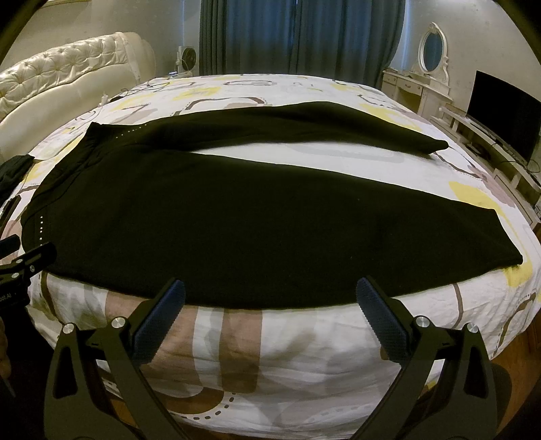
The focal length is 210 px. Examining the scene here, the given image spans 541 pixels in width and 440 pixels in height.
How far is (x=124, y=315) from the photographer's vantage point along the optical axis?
0.113 m

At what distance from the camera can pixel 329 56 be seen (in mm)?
2226

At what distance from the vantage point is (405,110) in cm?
79.8

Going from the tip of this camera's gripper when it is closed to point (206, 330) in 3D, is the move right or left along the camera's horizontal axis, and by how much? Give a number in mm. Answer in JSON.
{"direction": "left", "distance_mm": 44}

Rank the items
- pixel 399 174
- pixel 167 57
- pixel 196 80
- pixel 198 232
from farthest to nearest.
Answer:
pixel 167 57 > pixel 196 80 > pixel 399 174 > pixel 198 232

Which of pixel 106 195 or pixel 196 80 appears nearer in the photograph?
pixel 106 195

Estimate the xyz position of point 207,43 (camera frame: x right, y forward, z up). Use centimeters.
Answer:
(-93.1, 210.6, 250.6)

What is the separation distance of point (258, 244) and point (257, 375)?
10.0cm

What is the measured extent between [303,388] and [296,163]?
0.831 ft

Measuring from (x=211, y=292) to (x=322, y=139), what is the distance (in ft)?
1.033

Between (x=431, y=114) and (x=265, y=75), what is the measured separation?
180.7 centimetres

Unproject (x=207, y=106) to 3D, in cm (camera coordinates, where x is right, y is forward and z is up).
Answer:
(-18.0, 50.4, 31.0)

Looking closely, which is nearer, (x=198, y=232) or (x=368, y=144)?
(x=198, y=232)

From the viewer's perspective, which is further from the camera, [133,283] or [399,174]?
[399,174]

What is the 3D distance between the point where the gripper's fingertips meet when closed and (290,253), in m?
0.035

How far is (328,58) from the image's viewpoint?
7.396ft

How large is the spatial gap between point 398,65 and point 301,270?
355.7 centimetres

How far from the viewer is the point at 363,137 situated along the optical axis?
36.8 centimetres

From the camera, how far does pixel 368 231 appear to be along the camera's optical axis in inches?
7.07

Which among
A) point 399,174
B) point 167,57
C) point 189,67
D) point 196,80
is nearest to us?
point 399,174

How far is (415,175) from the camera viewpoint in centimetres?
28.9

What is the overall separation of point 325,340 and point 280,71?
3191 millimetres

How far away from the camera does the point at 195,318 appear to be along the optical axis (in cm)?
12.1

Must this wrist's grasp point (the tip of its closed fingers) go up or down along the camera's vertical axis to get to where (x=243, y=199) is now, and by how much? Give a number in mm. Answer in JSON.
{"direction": "up", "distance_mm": 55}

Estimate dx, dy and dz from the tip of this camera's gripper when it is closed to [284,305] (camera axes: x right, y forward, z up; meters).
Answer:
(0.007, 0.003, -0.023)

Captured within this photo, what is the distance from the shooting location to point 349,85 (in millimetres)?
1158

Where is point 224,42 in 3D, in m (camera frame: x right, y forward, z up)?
(-0.677, 2.130, 2.514)
